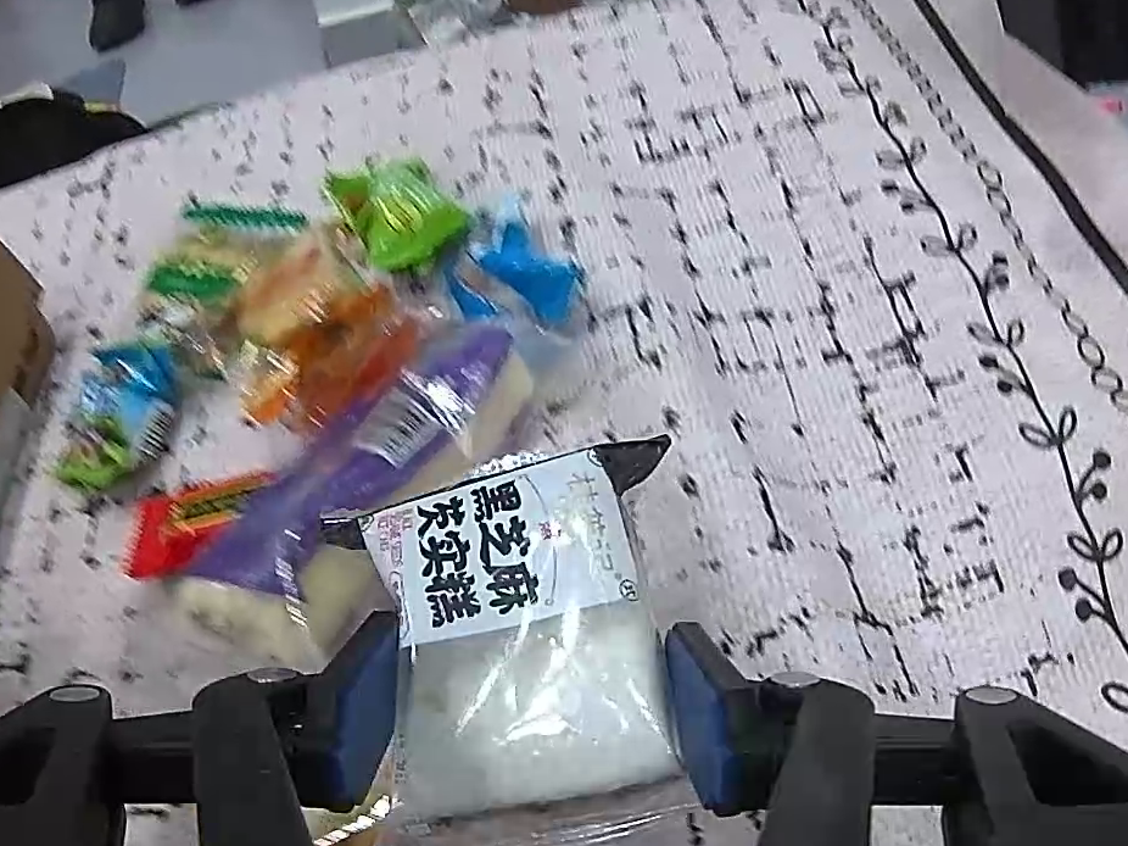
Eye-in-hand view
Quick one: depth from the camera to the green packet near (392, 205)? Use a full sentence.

Relative to the camera, the green packet near (392, 205) sits at a depth of 12.3 inches.

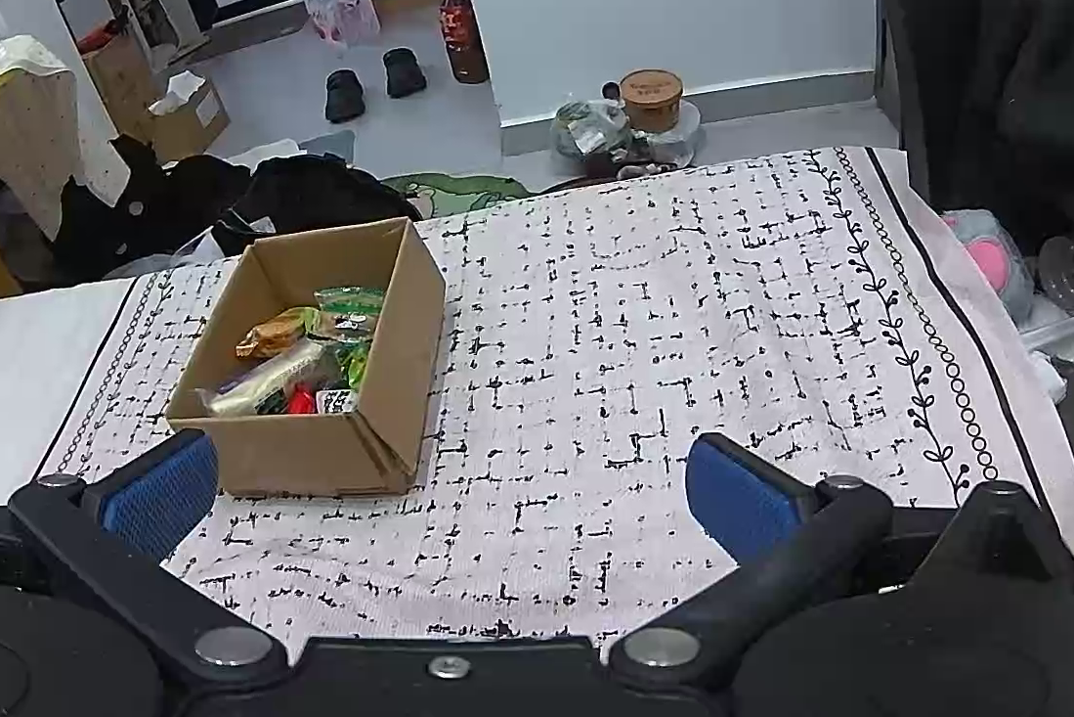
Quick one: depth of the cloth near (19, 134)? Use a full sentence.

Relative to the camera, the cloth near (19, 134) sits at a depth of 50.1 inches.

